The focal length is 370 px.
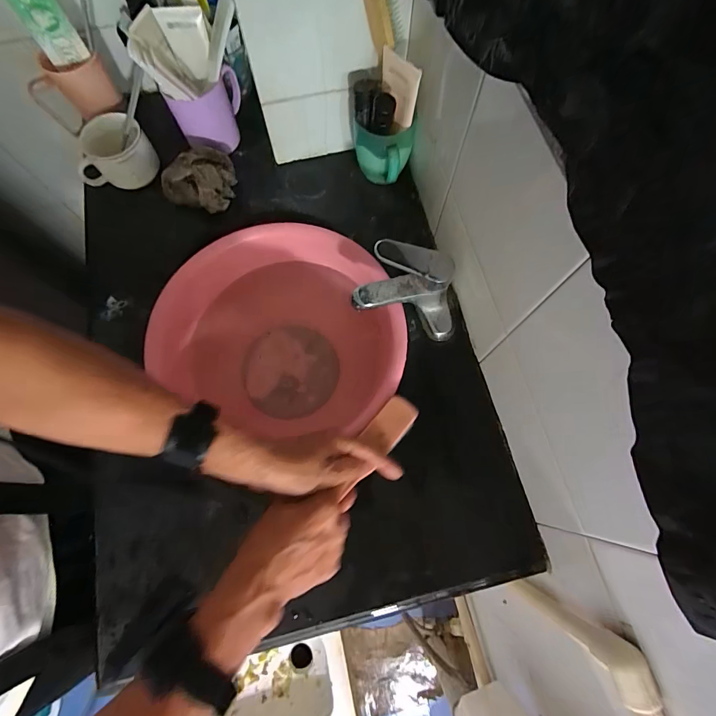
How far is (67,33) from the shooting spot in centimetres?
48.2

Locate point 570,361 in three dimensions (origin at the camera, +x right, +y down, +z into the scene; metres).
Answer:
(0.245, 0.004, 0.425)

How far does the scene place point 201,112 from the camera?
1.715 ft

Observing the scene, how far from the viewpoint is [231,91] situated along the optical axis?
0.581m

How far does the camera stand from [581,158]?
0.635ft

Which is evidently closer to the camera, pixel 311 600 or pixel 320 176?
pixel 311 600

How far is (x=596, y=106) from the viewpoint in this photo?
0.183 metres

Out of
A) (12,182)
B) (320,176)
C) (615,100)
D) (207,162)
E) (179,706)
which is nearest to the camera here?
(615,100)

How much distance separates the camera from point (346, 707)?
1.036 m

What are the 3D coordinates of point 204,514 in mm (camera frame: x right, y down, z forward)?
(-180, 184, 433)

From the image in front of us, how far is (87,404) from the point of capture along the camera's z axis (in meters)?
0.287

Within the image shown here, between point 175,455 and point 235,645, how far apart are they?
15.3 cm

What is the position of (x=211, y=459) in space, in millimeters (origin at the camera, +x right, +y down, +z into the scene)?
(-131, 91, 329)

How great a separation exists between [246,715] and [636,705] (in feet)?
3.954

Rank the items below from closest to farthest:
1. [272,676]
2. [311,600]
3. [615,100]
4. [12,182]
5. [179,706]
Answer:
[615,100] < [179,706] < [311,600] < [12,182] < [272,676]

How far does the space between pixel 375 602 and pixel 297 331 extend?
38.2cm

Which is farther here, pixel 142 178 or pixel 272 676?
pixel 272 676

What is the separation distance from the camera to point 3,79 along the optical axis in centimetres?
58.6

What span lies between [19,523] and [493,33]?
0.557 m

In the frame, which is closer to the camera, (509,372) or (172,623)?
(172,623)

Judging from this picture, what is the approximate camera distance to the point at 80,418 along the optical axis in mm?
288

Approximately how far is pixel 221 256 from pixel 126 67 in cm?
38.5

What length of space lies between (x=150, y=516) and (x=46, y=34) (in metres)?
0.628
